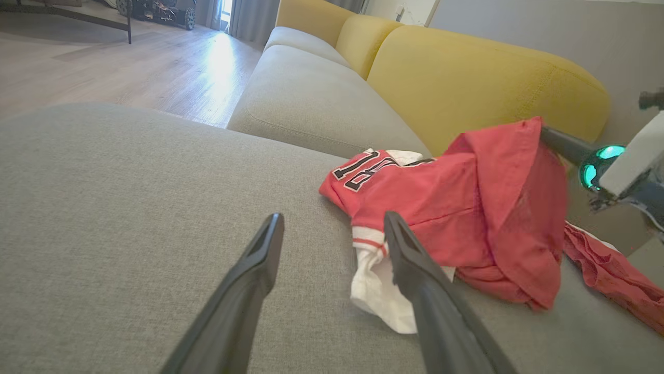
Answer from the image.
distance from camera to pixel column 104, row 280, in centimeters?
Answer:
15.9
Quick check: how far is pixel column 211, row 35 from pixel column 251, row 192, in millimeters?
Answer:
3221
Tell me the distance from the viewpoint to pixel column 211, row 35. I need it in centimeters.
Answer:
267.6
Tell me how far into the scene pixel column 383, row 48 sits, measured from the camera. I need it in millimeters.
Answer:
1395
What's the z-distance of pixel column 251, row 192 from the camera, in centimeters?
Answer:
26.9
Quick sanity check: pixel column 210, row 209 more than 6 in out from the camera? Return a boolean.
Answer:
True
